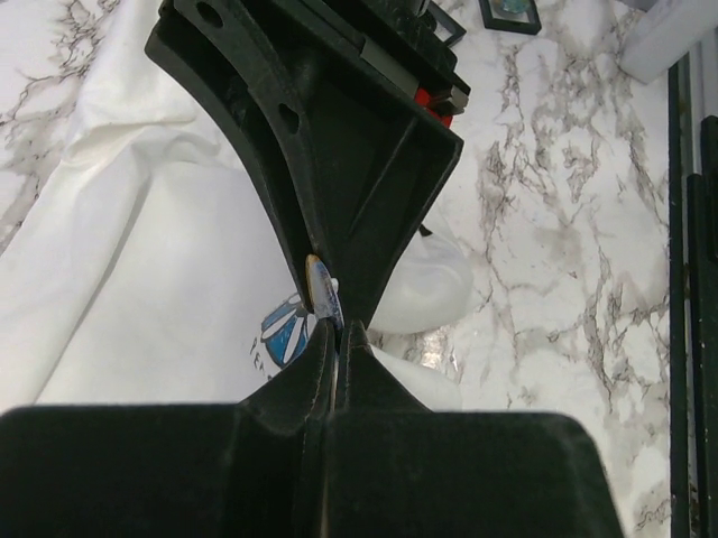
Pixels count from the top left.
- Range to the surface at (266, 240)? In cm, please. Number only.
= 36.0
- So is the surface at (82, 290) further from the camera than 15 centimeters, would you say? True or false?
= true
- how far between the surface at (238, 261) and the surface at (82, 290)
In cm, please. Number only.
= 11.2
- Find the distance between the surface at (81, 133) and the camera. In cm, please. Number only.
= 33.4
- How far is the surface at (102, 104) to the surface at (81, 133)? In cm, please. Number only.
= 2.8
